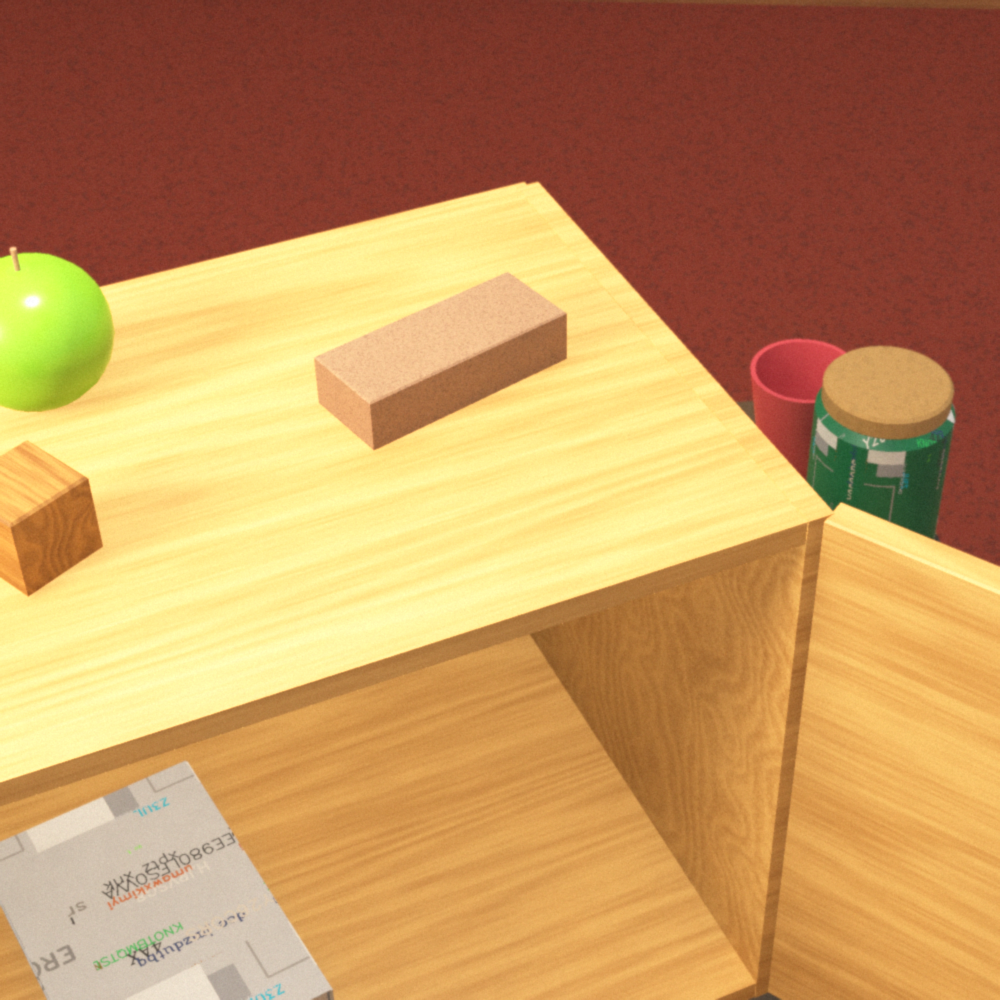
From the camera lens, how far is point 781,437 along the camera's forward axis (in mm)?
1203

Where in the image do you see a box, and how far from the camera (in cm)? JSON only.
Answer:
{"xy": [440, 359], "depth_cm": 77.0}

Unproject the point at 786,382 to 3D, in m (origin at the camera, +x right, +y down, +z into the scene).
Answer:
(0.191, -0.078, 1.240)

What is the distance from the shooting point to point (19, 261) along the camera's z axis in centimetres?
76.7

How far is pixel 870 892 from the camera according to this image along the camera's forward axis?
2.744 ft

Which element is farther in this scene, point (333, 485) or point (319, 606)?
point (333, 485)

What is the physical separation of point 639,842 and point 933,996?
0.19 metres

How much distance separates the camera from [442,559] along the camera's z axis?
71.4 centimetres

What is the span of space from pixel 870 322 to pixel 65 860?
1.95 metres

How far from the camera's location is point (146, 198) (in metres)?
3.02

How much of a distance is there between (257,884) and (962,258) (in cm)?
212.4

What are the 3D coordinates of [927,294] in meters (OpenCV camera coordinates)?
(0.634, -0.305, 2.759)

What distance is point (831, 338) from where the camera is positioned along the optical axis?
2679 mm

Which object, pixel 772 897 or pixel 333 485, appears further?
pixel 772 897

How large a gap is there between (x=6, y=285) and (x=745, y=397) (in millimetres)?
1902

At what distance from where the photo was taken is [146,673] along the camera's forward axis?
671 millimetres

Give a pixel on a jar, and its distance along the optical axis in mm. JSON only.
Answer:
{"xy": [883, 436], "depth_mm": 1079}

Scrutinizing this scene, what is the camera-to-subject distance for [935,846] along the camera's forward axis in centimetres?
79.3

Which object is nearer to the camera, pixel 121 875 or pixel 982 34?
pixel 121 875
